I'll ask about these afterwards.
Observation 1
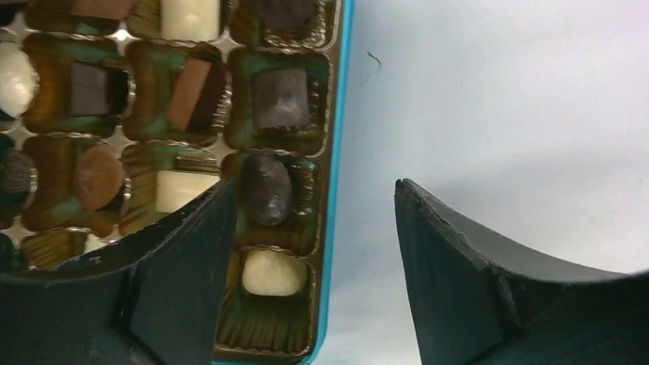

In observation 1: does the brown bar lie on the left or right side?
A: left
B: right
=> A
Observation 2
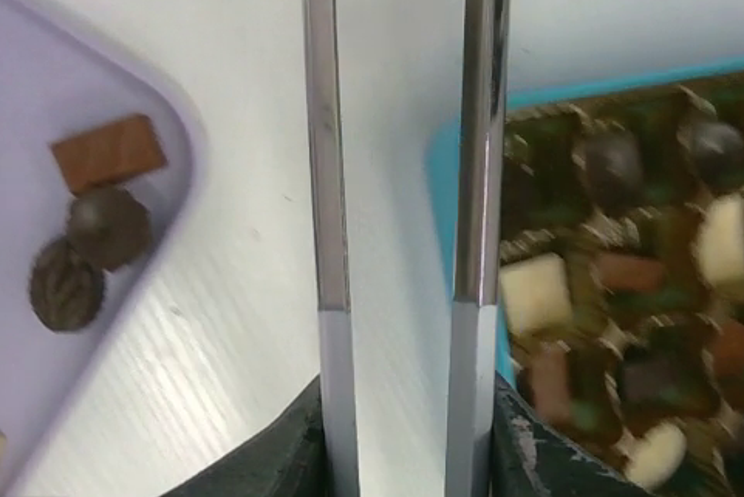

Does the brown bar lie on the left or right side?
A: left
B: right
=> A
